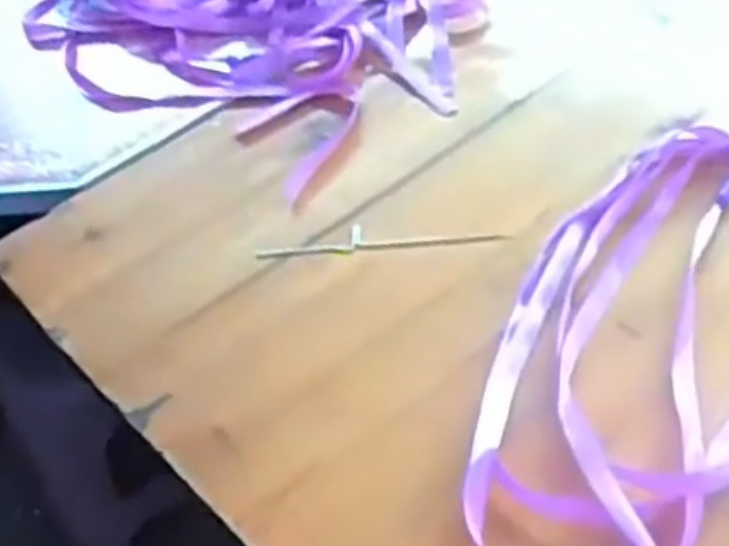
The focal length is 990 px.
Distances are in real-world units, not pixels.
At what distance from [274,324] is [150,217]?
0.352 ft

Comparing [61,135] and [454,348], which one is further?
[61,135]

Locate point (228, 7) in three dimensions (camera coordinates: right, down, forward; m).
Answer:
(-0.089, -0.174, 0.644)

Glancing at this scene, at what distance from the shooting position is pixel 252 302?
469 millimetres

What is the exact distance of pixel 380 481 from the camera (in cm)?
38.4

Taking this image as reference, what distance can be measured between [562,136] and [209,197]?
0.193m

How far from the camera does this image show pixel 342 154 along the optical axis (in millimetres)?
539

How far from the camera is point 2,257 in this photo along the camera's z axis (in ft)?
1.673

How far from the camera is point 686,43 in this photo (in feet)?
1.934

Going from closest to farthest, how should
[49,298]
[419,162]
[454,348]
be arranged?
[454,348]
[49,298]
[419,162]

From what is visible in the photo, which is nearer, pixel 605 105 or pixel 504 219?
pixel 504 219

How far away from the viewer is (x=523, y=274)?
0.450 m

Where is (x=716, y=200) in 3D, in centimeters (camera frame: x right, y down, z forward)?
(16.6, -3.4, 46.2)

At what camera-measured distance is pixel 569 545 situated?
1.176 ft

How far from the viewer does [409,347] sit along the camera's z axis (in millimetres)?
431

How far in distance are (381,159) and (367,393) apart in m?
0.163

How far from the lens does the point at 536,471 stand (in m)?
0.390

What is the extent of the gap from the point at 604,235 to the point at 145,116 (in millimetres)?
282

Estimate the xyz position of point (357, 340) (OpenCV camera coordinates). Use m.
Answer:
(-0.003, 0.030, 0.440)

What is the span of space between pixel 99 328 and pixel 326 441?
0.437ft

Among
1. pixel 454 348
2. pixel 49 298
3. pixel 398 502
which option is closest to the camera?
pixel 398 502

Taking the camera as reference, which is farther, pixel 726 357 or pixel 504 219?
pixel 504 219

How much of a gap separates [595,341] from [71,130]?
34.0cm
